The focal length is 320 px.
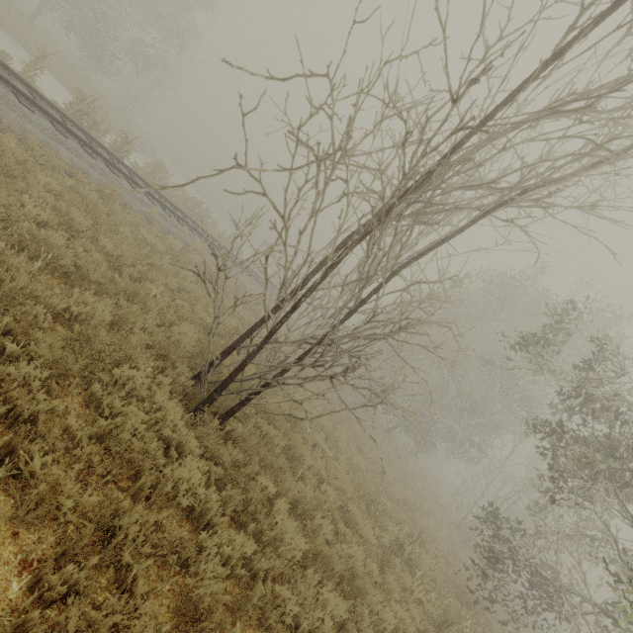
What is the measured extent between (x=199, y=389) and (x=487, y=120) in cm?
610

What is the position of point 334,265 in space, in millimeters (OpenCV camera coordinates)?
(286, -795, 4941)

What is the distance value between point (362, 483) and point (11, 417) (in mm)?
9828

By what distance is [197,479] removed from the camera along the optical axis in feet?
13.7

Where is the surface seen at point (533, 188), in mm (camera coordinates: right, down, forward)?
(3880, -2289, 5656)

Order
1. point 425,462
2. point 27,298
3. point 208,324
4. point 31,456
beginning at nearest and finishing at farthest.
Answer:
1. point 31,456
2. point 27,298
3. point 208,324
4. point 425,462

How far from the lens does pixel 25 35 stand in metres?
19.1

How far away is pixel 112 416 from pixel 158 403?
1.97ft

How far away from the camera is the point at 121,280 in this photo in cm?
711

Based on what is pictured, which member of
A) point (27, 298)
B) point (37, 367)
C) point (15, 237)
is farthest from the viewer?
point (15, 237)

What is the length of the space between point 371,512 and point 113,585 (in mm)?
7788

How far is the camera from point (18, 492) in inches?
109

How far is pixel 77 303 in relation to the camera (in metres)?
5.25

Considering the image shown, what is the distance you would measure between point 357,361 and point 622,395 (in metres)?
9.90

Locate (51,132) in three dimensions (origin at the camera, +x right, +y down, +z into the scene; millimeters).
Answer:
(-7582, -5286, 9070)

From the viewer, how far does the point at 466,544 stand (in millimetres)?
19500

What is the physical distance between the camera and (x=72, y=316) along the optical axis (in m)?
4.93

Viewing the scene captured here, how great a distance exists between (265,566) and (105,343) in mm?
3843

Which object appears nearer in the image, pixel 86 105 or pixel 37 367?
pixel 37 367

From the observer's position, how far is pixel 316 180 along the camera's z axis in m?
5.09

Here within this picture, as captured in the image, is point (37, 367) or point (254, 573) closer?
point (37, 367)

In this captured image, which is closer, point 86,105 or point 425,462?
point 86,105
